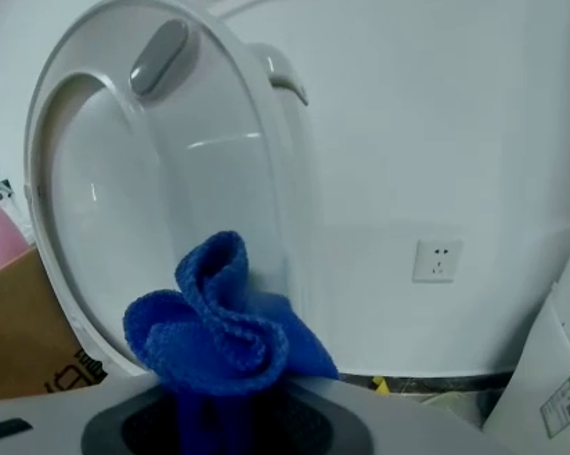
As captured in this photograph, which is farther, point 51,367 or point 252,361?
point 51,367

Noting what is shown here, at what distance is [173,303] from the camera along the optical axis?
8.4cm

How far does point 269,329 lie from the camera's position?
76 mm

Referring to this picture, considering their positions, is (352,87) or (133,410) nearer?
(133,410)

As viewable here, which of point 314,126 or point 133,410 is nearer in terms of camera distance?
point 133,410

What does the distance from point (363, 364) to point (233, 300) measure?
0.572 metres

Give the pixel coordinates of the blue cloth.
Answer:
(215, 328)

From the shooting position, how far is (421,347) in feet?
1.434

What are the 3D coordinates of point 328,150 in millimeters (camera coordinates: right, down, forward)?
(71, -124, 341)

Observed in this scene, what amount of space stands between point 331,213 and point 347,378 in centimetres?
48.5

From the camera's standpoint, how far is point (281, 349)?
0.073m

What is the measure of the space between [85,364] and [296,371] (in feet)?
1.386

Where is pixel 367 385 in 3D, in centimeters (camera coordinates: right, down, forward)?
(26.8, 44.6, 51.6)

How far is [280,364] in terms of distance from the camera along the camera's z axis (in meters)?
0.070

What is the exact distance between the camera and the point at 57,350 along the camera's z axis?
17.6cm

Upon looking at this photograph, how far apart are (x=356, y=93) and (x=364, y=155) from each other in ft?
0.312

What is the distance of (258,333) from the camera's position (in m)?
0.075

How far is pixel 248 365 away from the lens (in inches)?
2.62
